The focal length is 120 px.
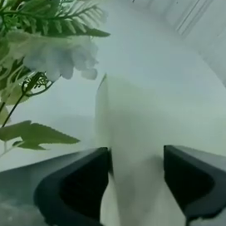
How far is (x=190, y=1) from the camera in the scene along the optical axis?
0.92 metres

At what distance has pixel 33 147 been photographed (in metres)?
0.11

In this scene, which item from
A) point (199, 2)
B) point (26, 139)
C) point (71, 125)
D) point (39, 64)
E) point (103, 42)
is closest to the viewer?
point (39, 64)

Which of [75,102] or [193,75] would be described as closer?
[75,102]

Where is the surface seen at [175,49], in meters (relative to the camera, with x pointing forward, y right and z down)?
(0.560, 0.337, -0.336)

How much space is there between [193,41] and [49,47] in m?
2.09

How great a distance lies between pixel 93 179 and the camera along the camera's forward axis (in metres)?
0.08

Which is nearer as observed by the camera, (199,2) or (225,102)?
(225,102)

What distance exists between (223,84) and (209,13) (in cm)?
222.1

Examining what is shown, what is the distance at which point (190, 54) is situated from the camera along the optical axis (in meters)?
0.62

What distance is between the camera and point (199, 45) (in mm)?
1468

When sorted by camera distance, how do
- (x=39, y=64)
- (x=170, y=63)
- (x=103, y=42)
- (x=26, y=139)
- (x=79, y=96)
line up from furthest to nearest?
(x=170, y=63), (x=103, y=42), (x=79, y=96), (x=26, y=139), (x=39, y=64)

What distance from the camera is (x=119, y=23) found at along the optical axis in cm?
47.9

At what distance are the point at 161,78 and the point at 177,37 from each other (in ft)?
2.25

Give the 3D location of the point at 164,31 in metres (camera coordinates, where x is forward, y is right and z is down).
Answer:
(0.703, 0.358, -0.569)

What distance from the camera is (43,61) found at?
0.07m

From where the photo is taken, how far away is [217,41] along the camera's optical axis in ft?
4.56

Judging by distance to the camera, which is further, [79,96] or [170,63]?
[170,63]

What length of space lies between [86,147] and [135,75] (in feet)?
0.69

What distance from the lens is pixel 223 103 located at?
0.43 meters

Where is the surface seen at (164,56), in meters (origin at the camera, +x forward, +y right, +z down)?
(0.452, 0.214, -0.232)

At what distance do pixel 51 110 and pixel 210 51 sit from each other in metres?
2.45

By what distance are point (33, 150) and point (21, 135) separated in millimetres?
64
